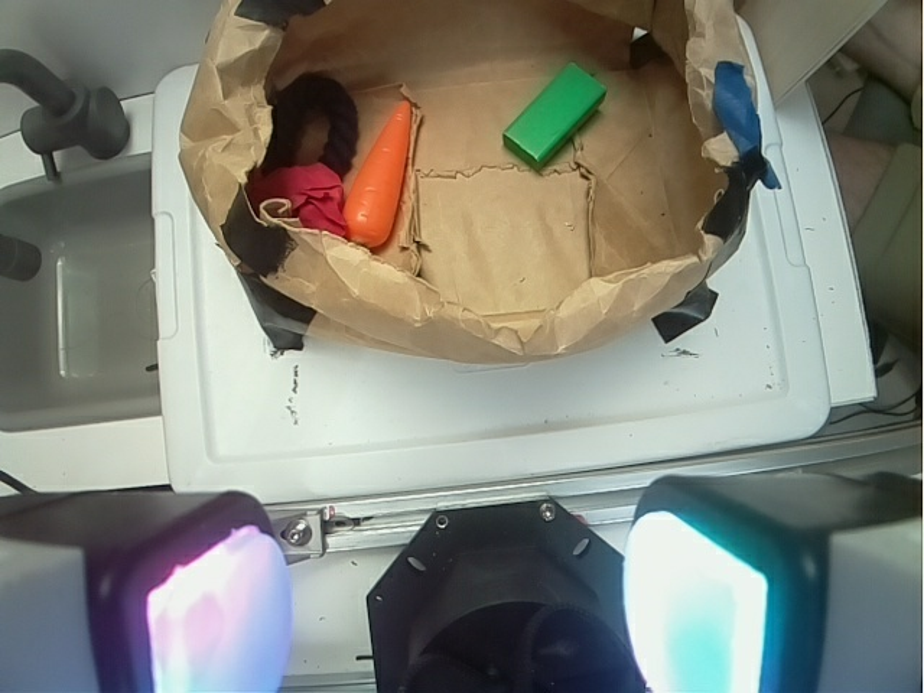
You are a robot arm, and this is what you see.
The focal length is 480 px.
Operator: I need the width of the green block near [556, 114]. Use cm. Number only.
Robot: 3.1
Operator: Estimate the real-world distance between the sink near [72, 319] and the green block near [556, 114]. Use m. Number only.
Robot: 0.368
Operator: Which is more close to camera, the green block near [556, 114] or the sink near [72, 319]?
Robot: green block
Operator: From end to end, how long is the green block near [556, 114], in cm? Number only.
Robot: 6.7
